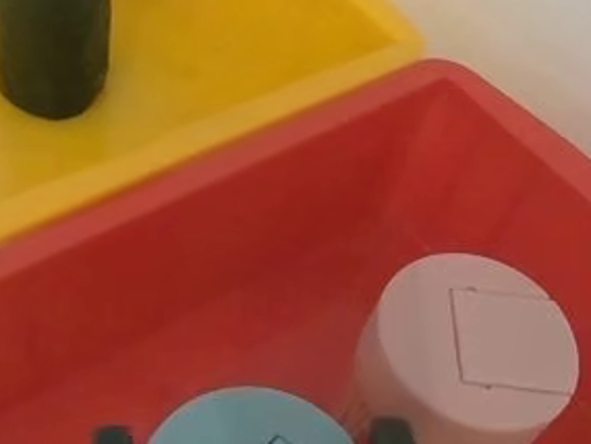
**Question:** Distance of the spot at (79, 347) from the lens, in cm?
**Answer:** 24.2

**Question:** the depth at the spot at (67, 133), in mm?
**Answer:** 323

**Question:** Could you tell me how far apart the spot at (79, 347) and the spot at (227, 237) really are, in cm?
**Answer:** 5.7

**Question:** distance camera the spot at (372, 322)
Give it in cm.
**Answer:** 19.8

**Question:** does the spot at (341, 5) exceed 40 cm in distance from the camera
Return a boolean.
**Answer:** False

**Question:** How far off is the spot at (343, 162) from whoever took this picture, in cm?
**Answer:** 27.4

